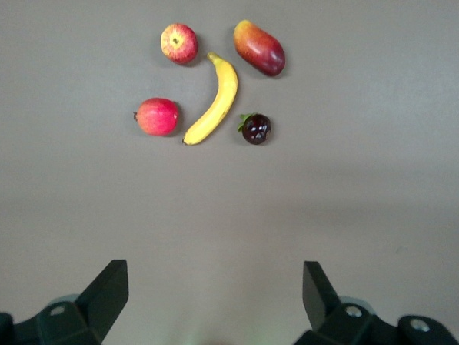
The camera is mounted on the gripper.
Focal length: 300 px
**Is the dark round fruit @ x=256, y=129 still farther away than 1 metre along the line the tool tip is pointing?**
no

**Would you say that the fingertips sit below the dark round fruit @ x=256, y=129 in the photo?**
yes

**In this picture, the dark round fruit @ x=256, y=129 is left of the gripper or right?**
right

